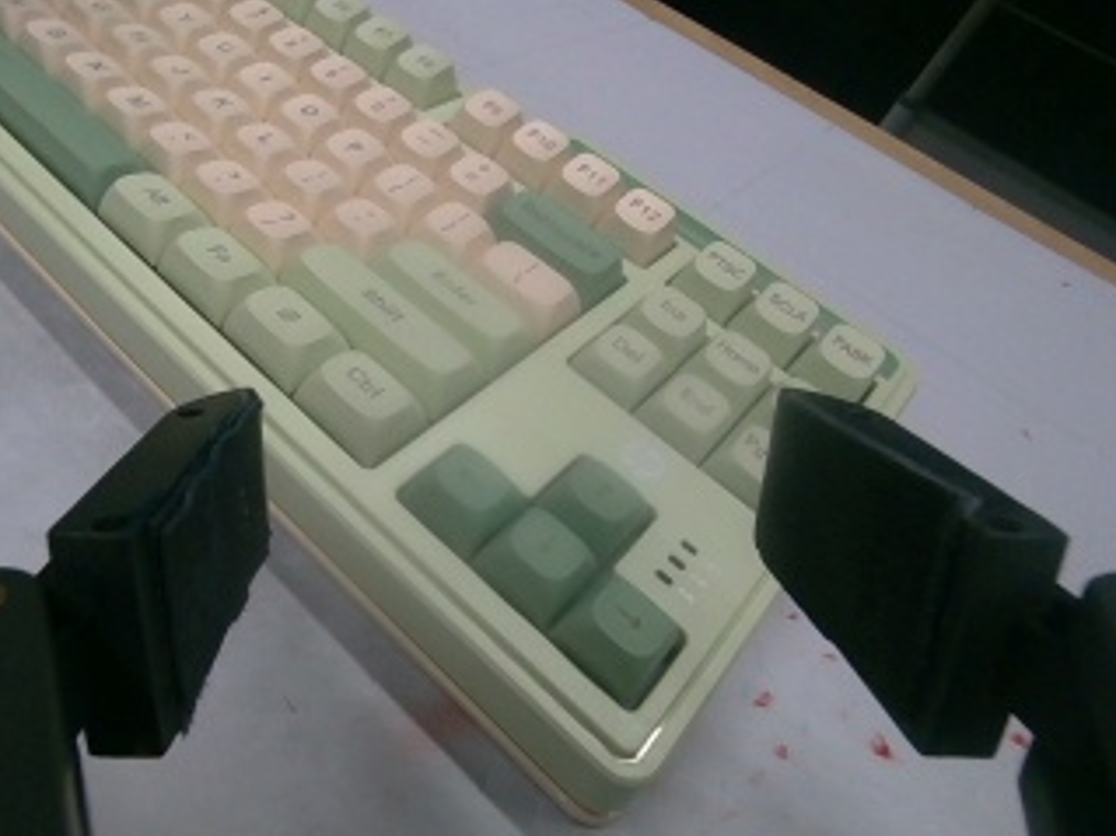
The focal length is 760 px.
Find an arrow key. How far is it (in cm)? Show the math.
Pixel: (544, 536)
Opposite edges: (506, 597), (570, 532)
Apparent size = √((570 - 506)² + (597 - 532)²) = 91 px
True size ≈ 1.7 cm
Depth = focal length · true size / apparent size = 760 · 1.7 / 91 = 14.2 cm
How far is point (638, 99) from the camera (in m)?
0.354
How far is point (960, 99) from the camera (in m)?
1.378
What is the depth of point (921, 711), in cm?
7.4
